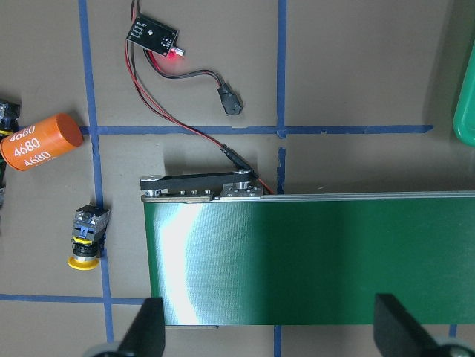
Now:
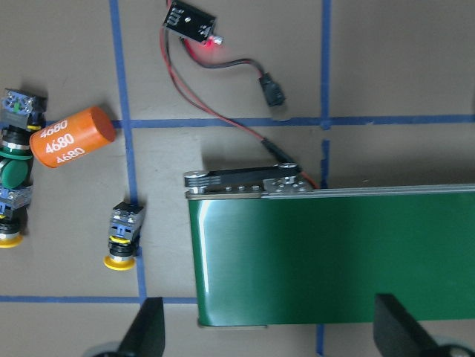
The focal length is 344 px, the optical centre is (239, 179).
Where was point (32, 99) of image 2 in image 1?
[4, 105]
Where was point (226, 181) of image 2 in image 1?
[181, 185]
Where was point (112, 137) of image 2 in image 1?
[78, 142]
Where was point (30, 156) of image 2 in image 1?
[2, 159]
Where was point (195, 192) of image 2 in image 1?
[150, 195]
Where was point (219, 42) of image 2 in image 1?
[180, 53]
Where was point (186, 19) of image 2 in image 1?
[149, 32]
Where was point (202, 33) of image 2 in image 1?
[164, 45]
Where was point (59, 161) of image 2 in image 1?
[26, 164]
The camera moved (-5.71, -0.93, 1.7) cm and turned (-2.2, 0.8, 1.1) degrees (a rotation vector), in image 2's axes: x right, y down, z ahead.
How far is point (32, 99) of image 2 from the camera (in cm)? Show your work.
Match in image 1: (4, 105)
Lens distortion: small
Without the rotation = (4, 105) rotated by (2.2, -0.8, -1.1) degrees = (-7, 95)
Disparity in x = -7 - 32 = -39 px
Pixels from centre = -7 - 239 = -246 px
Depth = (focal length × move right - pixels from centre × move ahead) / disparity = (344 × (-5.71) - (-246) × 1.7) / (-39) = (-1964.24 - (-418.2)) / (-39) = -1546.04 / (-39) = 39.6 cm
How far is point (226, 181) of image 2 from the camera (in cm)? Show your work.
Match in image 1: (181, 185)
Lens distortion: small
Without the rotation = (181, 185) rotated by (2.2, -0.8, -1.1) degrees = (176, 173)
Disparity in x = 176 - 226 = -50 px
Pixels from centre = 176 - 239 = -63 px
Depth = (focal length × move right - pixels from centre × move ahead) / disparity = (344 × (-5.71) - (-63) × 1.7) / (-50) = (-1964.24 - (-107.1)) / (-50) = -1857.14 / (-50) = 37.1 cm
